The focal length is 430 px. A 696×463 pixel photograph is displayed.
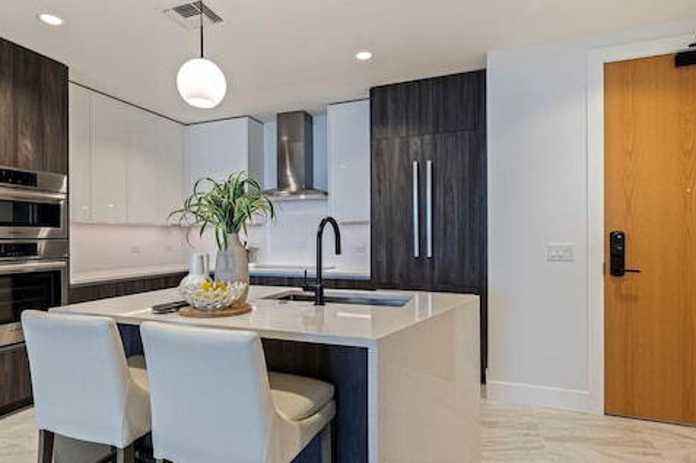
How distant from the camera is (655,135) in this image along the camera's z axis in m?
2.88

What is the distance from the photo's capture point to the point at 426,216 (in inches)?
143

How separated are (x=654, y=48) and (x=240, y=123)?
3.58 meters

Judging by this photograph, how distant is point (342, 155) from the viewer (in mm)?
4138

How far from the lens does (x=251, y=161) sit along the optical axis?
466 centimetres

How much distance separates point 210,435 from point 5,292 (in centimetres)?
238

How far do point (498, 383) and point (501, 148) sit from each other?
173 cm

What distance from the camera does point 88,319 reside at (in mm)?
1319

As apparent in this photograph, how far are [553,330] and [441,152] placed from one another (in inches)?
62.8

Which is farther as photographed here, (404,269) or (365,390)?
(404,269)

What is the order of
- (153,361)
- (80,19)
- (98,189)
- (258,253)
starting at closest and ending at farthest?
(153,361) < (80,19) < (98,189) < (258,253)

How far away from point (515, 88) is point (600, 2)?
28.3 inches

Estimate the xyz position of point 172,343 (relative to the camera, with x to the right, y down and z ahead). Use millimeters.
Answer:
(-509, 326, 1195)

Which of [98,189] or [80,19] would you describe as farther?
[98,189]

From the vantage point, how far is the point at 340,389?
5.14ft

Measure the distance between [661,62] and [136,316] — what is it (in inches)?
134

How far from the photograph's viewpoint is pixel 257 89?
3.78m

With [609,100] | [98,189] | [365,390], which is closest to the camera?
[365,390]

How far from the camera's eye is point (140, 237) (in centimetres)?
461

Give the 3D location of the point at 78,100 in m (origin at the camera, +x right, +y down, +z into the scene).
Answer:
(-2.26, -1.09, 3.41)

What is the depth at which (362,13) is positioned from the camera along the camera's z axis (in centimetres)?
256

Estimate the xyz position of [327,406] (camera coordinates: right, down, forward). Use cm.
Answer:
(-7, 61, 147)

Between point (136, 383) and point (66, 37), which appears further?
point (66, 37)
